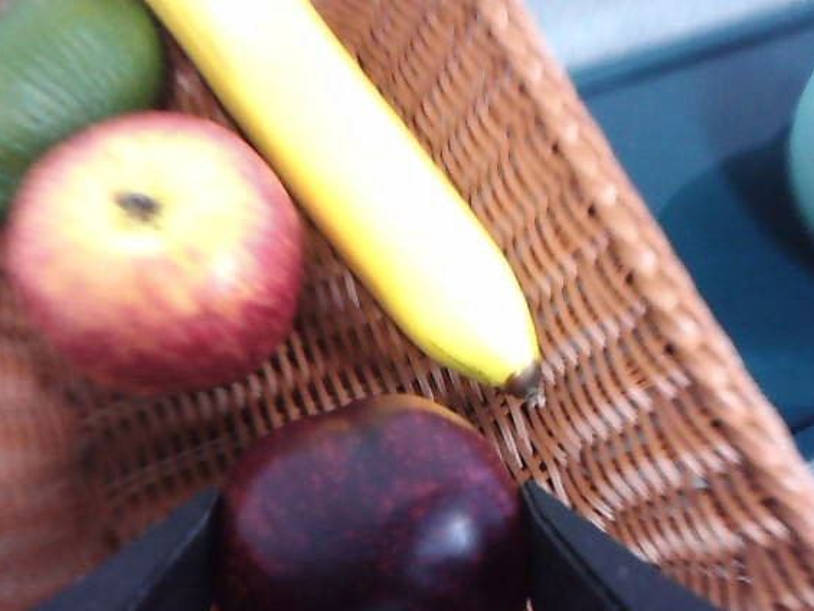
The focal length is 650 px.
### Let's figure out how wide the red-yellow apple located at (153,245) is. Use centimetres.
about 6.6 centimetres

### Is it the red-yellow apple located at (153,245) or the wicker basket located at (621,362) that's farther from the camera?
the wicker basket

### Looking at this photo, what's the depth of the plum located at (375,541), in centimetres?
about 9.9 centimetres

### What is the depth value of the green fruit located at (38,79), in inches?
about 6.9 inches

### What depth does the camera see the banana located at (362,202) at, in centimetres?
about 18.2 centimetres

